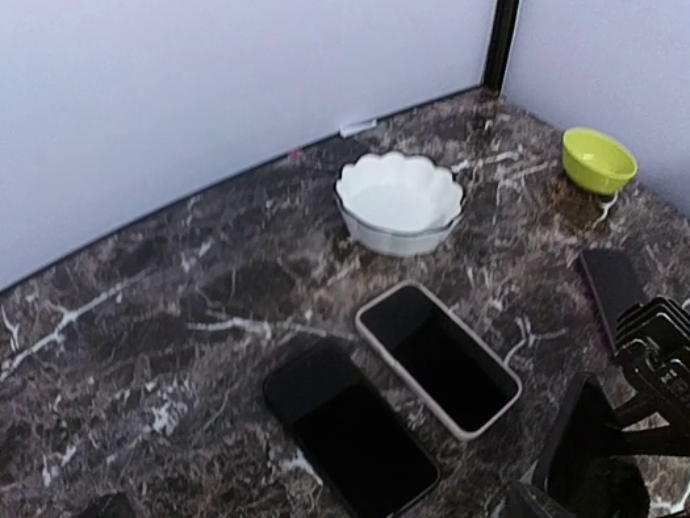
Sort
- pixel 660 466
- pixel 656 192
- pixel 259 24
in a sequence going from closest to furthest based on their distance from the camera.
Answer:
pixel 660 466 → pixel 259 24 → pixel 656 192

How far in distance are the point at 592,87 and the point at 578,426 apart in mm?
687

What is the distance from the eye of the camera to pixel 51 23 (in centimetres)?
32.2

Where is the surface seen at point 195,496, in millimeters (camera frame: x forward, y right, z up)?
(290, -109, -176)

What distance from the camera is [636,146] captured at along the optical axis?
641 millimetres

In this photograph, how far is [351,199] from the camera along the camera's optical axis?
0.49m

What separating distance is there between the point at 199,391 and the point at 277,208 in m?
0.24

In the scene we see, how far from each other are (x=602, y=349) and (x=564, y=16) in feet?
1.89

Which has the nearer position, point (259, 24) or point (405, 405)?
point (405, 405)

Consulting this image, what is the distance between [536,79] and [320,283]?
2.027ft

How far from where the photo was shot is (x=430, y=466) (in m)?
0.30

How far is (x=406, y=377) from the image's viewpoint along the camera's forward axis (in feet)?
1.18

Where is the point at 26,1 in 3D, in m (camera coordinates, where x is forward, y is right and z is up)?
(0.294, -0.283, 0.242)

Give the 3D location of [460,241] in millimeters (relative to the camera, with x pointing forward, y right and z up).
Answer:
(483, 126, 20)

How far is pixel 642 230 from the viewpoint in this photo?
0.52 m

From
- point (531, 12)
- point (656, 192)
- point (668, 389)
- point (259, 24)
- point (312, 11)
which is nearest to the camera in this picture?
point (668, 389)

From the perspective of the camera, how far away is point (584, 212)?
1.745ft

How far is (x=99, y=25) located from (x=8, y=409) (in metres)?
0.38

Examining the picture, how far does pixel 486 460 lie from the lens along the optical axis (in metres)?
0.32

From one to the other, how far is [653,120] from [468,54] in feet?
1.13

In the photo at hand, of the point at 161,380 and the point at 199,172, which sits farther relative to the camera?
the point at 199,172

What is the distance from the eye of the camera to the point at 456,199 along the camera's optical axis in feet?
1.54

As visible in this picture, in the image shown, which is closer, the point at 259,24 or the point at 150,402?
the point at 150,402
